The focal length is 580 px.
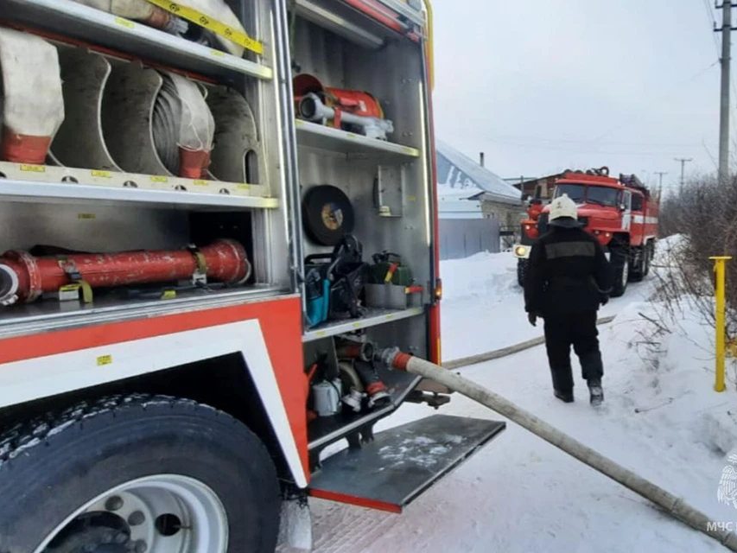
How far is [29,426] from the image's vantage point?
1775 millimetres

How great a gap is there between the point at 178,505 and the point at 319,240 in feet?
7.03

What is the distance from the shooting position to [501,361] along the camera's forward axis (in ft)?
22.9

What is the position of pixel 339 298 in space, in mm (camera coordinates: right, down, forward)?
(-163, 126, 3305)

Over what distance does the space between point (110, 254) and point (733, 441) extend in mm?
4184

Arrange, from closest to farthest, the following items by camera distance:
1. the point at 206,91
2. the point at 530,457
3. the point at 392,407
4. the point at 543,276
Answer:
the point at 206,91, the point at 392,407, the point at 530,457, the point at 543,276

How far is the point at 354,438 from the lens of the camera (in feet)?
11.6

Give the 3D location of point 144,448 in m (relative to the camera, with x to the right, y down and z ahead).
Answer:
(-0.73, 0.56, 1.91)

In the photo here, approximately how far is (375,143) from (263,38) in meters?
0.96

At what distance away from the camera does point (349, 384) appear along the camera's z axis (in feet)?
11.7

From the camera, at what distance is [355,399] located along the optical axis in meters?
3.39

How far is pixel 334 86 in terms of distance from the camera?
4146 millimetres

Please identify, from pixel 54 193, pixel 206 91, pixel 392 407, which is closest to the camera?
pixel 54 193

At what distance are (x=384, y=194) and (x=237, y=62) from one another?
1.66 metres

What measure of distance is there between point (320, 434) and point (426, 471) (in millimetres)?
590

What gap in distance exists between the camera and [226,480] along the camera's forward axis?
2.14m

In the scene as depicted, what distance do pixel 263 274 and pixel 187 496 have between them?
1.00 metres

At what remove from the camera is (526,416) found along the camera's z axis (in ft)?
10.5

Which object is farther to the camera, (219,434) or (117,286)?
(117,286)

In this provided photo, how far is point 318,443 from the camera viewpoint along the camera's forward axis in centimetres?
289

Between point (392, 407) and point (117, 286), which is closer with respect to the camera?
point (117, 286)

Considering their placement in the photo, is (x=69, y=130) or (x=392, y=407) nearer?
(x=69, y=130)

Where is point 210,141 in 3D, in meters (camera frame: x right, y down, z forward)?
(-0.68, -0.58, 2.50)
